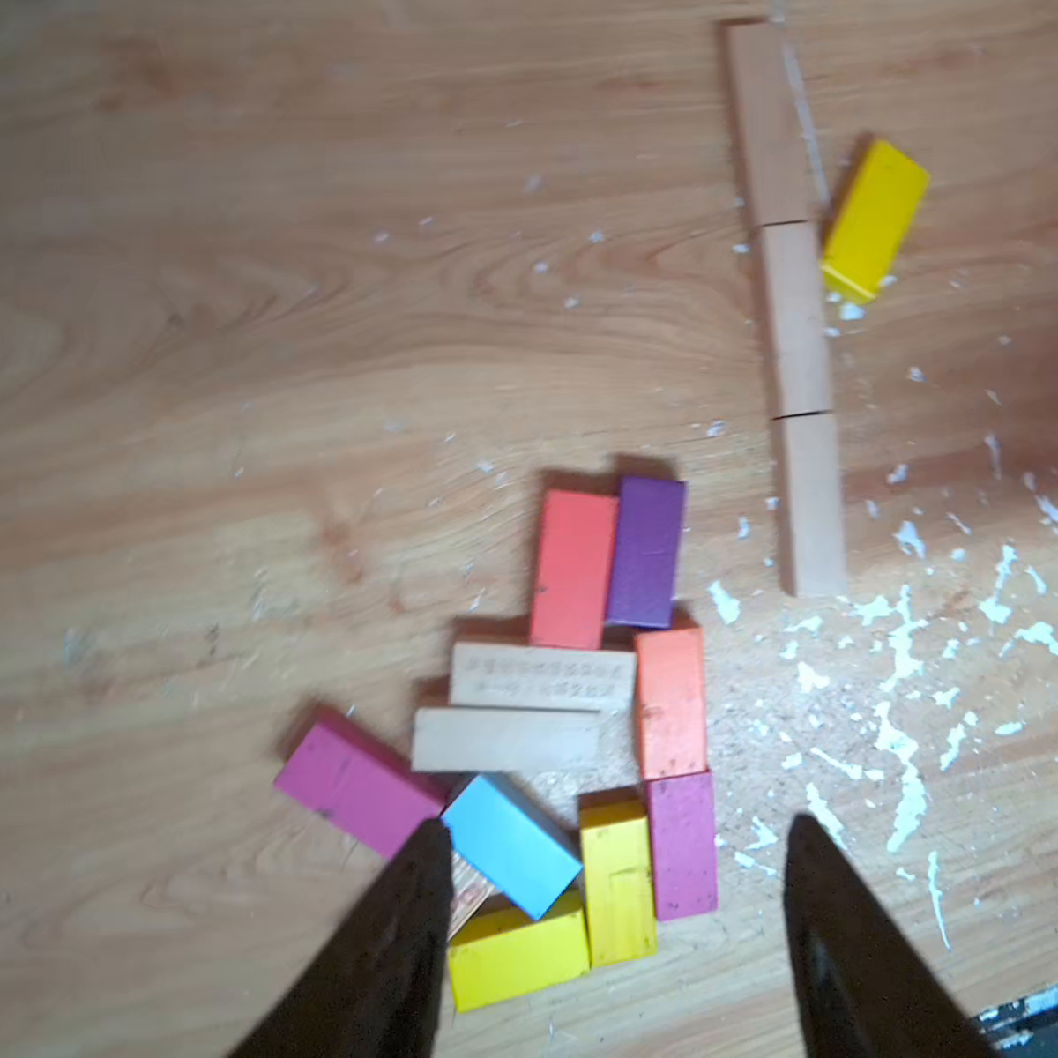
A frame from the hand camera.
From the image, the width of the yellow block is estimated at 1.2 inches.
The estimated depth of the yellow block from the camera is 10.2 inches.
